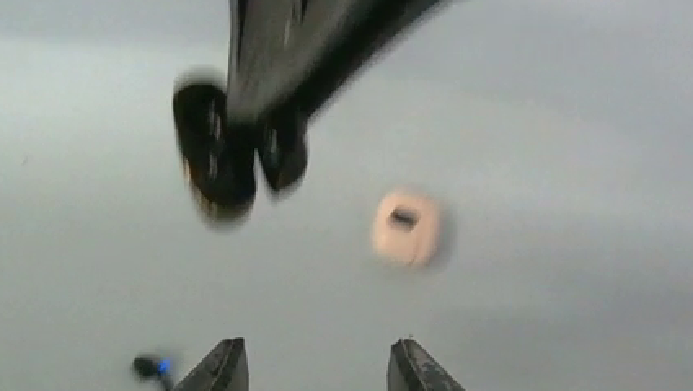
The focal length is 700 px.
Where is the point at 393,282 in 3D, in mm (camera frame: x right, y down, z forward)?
(32, 61, 485)

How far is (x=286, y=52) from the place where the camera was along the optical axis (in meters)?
0.229

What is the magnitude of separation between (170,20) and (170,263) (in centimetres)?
19.2

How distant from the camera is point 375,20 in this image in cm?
24.5

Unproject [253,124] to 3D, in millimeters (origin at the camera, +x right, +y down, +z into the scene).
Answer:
(-31, -23, 236)

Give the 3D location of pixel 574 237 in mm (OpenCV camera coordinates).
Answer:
(177, 33, 552)

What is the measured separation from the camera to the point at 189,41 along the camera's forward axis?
525mm

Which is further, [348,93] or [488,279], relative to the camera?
[348,93]

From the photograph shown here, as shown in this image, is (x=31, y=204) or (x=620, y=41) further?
(x=620, y=41)

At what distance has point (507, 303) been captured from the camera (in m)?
0.506

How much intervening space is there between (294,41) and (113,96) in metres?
0.295

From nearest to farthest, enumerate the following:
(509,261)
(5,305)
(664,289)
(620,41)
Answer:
1. (5,305)
2. (509,261)
3. (664,289)
4. (620,41)

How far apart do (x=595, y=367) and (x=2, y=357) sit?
1.305 feet

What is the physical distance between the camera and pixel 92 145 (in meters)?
0.463

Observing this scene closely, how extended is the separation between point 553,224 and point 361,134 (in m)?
0.165

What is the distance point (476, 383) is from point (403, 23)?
0.296m

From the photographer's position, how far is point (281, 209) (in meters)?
0.484

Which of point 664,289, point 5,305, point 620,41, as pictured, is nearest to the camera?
point 5,305

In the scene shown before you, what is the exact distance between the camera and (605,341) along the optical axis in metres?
0.517

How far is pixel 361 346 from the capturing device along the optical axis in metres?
0.456

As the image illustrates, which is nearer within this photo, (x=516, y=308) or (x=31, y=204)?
(x=31, y=204)

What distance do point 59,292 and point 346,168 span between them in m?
0.215

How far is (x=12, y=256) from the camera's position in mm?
414
